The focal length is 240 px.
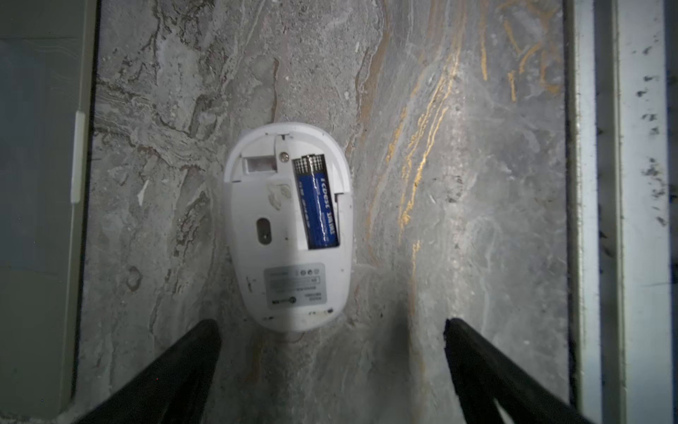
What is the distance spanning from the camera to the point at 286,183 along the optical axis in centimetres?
10.7

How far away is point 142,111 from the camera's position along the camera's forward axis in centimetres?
15.0

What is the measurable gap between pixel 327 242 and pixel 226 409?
123mm

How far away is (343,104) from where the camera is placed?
0.135 meters

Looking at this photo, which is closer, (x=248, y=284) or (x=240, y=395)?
(x=248, y=284)

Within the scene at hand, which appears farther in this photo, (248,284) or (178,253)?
(178,253)

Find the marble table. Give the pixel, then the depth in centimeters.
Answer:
(476, 184), 12.6 centimeters

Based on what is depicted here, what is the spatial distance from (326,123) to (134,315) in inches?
6.50

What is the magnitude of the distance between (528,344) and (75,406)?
28.1 cm

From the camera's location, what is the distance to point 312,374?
0.138 metres

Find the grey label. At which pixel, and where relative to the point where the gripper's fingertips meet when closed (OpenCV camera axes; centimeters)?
[295, 285], offset (-1.8, -1.2, 1.9)

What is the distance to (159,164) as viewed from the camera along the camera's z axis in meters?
0.148

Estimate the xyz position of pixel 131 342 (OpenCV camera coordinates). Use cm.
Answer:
(-12.9, 8.5, 15.1)

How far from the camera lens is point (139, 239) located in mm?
150

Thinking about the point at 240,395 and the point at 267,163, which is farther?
the point at 240,395

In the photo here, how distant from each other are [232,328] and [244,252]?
0.063 metres

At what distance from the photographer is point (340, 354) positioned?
0.136 meters

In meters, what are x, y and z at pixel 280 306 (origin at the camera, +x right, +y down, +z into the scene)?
(-0.026, 0.048, 0.115)

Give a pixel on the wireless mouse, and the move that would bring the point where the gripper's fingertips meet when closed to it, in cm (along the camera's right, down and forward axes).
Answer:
(284, 246), offset (-2.3, -3.1, 1.5)

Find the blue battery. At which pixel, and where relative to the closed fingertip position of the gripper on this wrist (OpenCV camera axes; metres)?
(316, 202), offset (-0.008, -0.050, 0.014)

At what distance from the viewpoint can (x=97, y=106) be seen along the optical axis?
15.4cm
